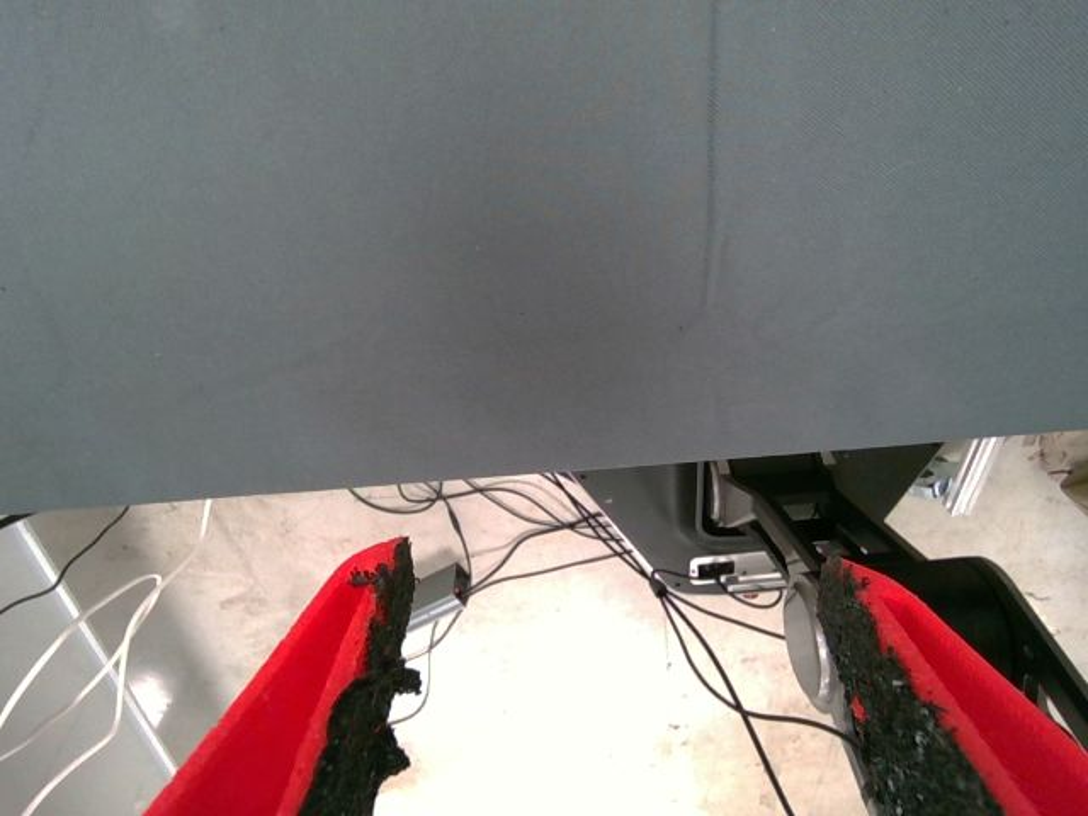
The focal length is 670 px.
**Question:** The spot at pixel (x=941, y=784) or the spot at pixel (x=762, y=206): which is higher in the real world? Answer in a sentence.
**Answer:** It's the spot at pixel (x=941, y=784).

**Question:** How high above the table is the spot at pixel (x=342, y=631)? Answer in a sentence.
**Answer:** It's 19.0 centimetres up.

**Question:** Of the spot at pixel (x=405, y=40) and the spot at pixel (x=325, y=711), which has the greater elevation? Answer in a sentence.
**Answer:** It's the spot at pixel (x=325, y=711).

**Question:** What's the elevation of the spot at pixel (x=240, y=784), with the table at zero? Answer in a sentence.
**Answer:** It's 20.9 centimetres up.

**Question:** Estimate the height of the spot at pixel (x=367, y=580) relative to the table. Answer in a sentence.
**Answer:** Its height is 18.2 centimetres.

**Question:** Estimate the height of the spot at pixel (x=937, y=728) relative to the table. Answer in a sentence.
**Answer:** Its height is 20.3 centimetres.

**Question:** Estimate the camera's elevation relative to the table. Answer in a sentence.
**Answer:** It's 24.6 centimetres up.

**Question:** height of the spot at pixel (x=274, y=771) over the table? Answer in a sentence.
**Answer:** Its height is 20.7 centimetres.

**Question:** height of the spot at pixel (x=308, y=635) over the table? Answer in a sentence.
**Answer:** It's 19.2 centimetres up.

